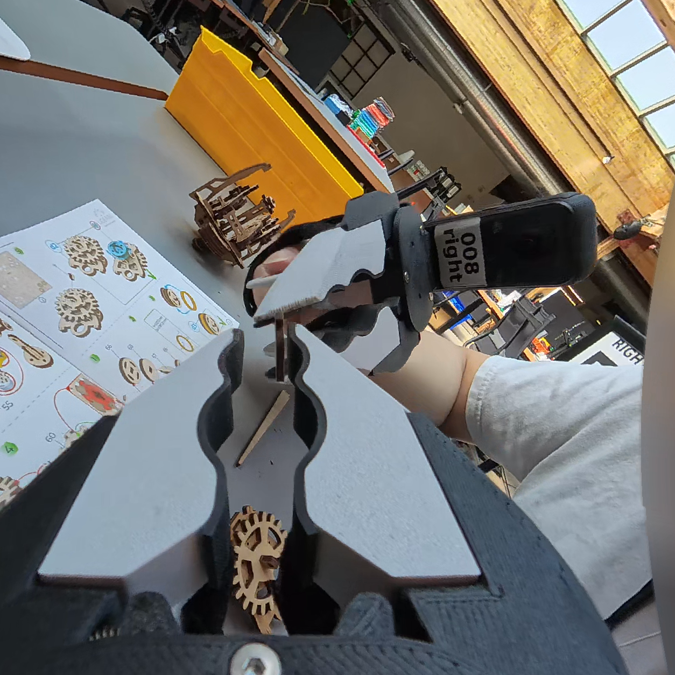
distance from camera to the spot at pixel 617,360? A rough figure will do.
98 centimetres from the camera.
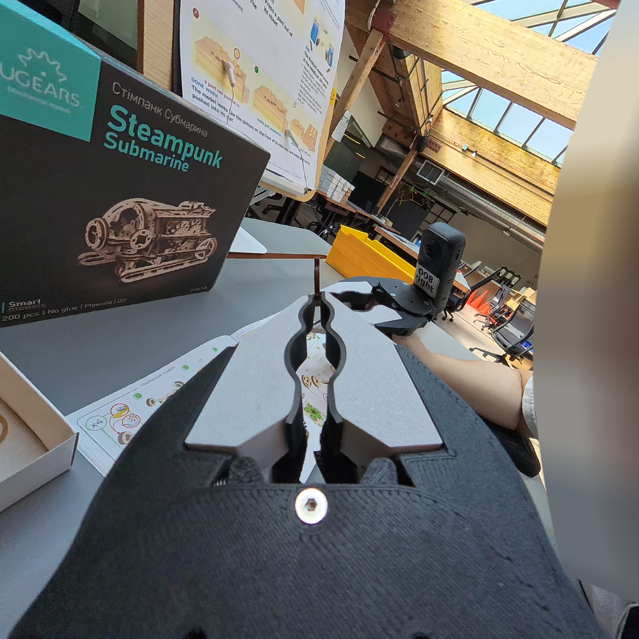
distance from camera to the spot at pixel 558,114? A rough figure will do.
319 centimetres from the camera.
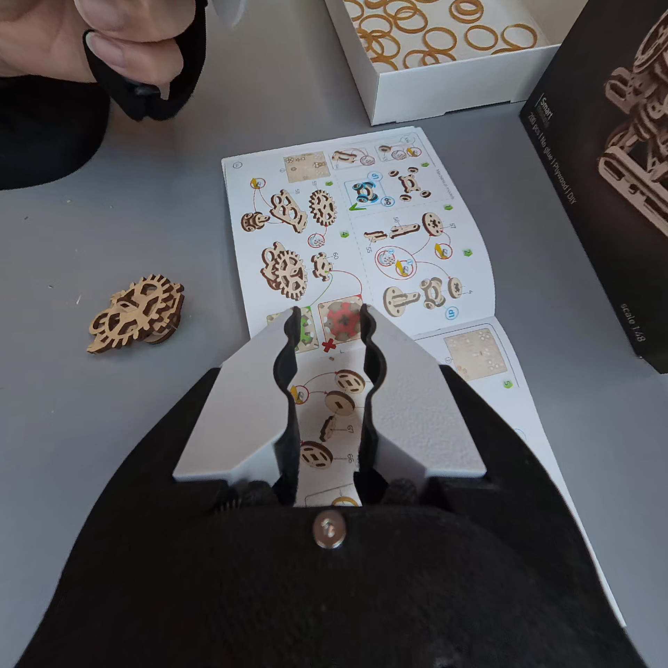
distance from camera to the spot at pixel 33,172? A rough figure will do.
18 centimetres from the camera.
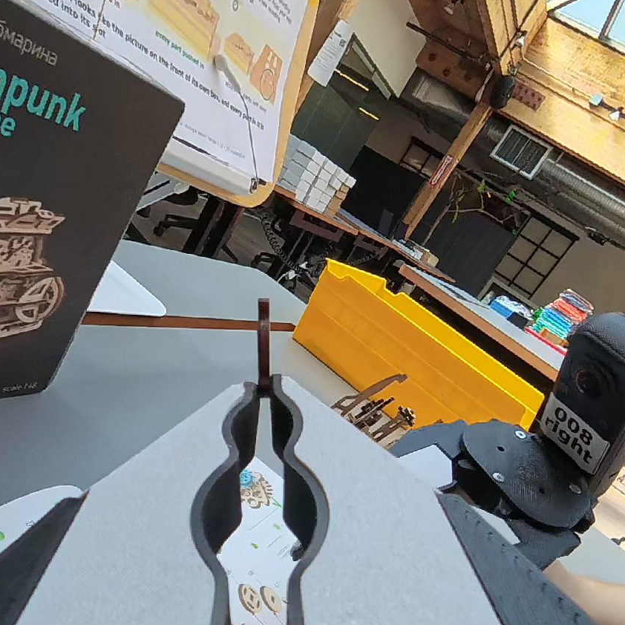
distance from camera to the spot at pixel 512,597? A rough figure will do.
7 centimetres from the camera.
